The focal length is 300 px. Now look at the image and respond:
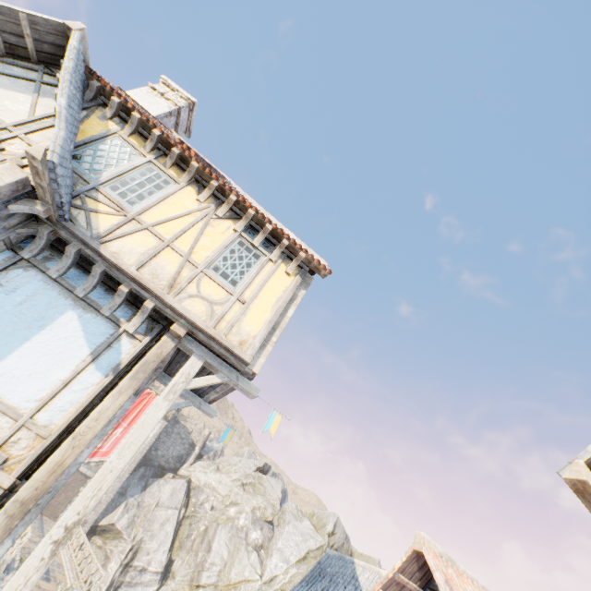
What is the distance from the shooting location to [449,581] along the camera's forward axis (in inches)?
218

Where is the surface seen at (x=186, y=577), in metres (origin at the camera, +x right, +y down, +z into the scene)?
(-10.36, 26.72, 27.98)

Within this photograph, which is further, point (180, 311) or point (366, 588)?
point (366, 588)

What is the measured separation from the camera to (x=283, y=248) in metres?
6.98

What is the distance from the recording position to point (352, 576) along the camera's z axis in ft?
36.7

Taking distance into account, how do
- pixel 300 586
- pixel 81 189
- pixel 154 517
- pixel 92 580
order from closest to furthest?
pixel 81 189, pixel 300 586, pixel 92 580, pixel 154 517

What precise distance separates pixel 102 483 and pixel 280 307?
4018mm

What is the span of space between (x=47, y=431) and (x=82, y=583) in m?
20.2

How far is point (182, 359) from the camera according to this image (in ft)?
21.6

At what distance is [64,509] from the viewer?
28125 mm

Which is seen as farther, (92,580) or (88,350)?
(92,580)

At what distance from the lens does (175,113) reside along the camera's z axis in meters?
10.3

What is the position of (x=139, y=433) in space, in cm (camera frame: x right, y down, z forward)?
(-237, 211, 451)

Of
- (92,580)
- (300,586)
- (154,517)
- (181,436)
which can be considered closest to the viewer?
(300,586)

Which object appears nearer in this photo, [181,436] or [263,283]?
[263,283]

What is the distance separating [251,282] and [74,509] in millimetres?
4406

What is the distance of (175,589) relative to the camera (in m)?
27.2

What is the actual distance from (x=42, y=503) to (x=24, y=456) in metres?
2.64

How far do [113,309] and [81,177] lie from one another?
2.55 m

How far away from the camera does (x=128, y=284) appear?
17.0 feet

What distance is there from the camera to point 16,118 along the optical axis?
5086mm

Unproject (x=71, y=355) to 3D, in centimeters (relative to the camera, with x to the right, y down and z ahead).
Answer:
(-354, 94, 467)

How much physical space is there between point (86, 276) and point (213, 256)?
227cm
